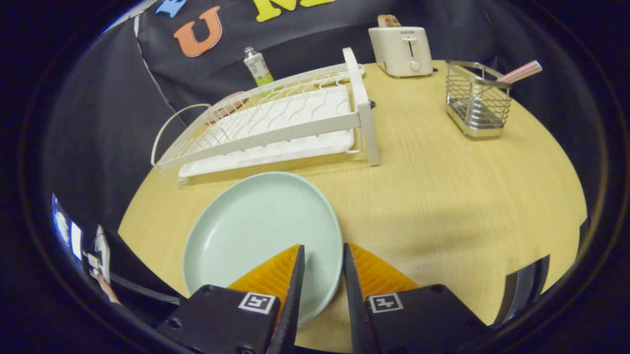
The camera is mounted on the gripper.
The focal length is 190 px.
farther from camera (the plate at column 263, row 236 vs the spot at pixel column 192, row 192): the spot at pixel column 192, row 192
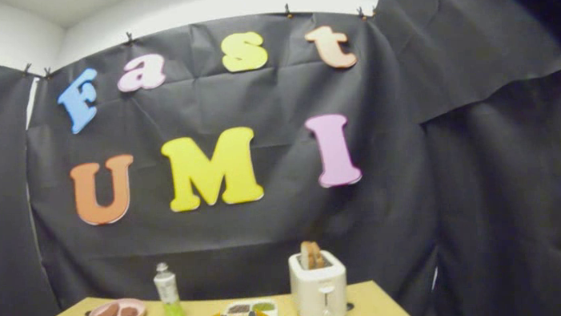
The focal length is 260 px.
farther from camera (the spot at pixel column 58, row 55 vs the pink dish at column 118, row 311): the spot at pixel column 58, row 55
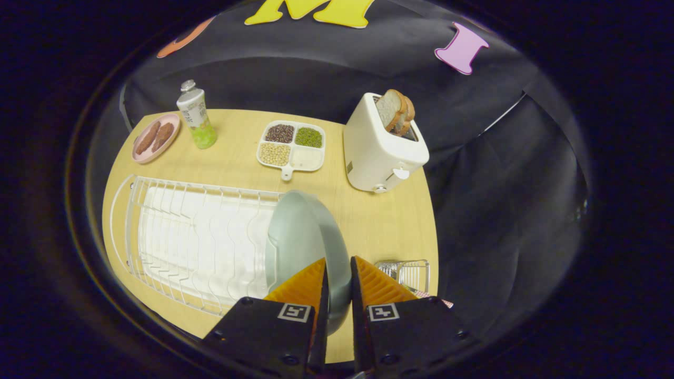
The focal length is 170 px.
farther from camera (the white toaster at column 381, row 147 vs the spot at pixel column 304, row 131): the spot at pixel column 304, row 131
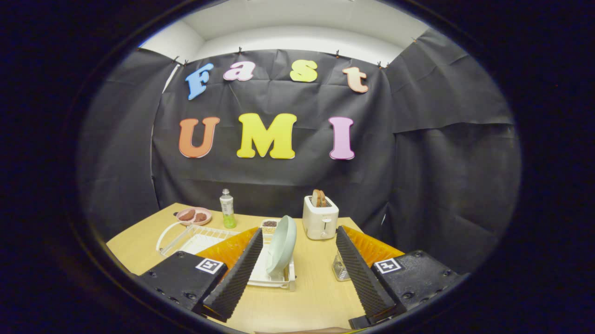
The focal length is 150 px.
farther from camera (the spot at pixel column 189, row 200 vs the spot at pixel column 384, row 232): the spot at pixel column 384, row 232
